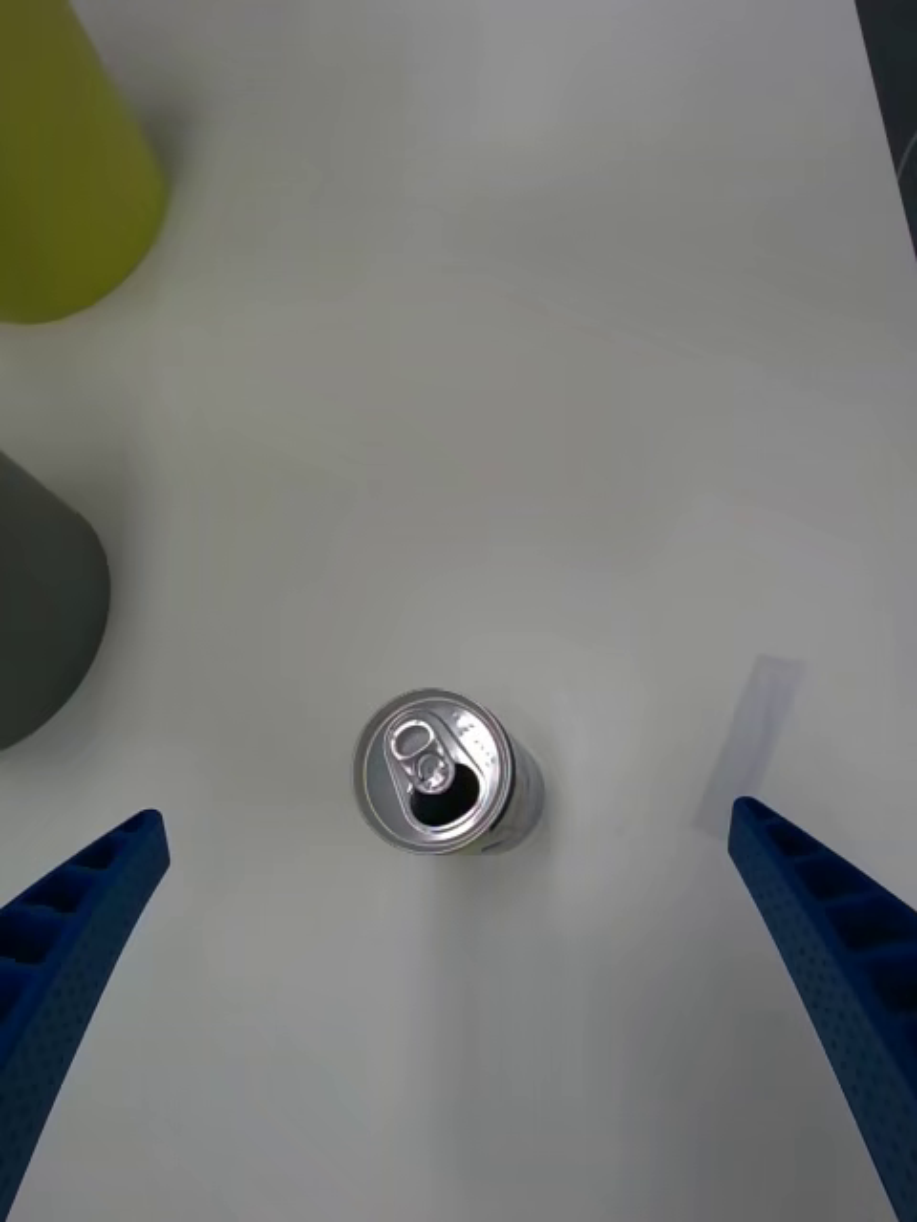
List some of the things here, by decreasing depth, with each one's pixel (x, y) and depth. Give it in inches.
1. yellow-green cup: [83, 188], 16.8 in
2. dark gray cup: [54, 571], 14.3 in
3. silver soda can: [434, 772], 9.4 in

